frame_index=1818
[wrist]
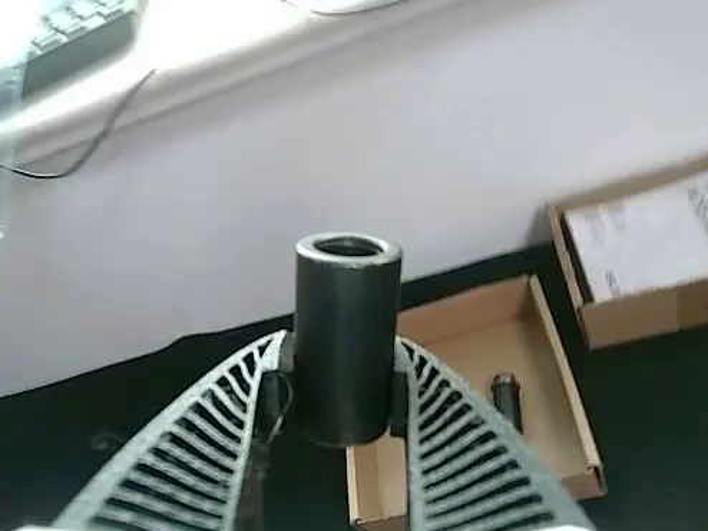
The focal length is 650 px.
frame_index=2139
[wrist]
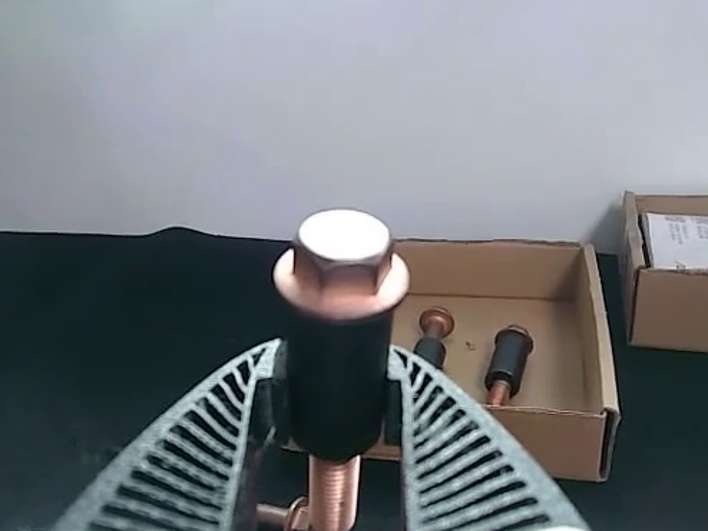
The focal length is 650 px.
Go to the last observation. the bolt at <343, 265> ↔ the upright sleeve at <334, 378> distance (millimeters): 23
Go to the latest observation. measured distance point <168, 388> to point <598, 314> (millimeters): 240
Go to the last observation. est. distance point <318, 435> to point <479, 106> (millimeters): 355
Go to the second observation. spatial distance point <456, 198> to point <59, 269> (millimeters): 323
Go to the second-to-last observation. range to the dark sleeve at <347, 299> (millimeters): 120
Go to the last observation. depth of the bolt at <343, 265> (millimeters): 108
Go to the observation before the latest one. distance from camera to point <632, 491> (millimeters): 393
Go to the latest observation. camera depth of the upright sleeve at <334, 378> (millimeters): 118
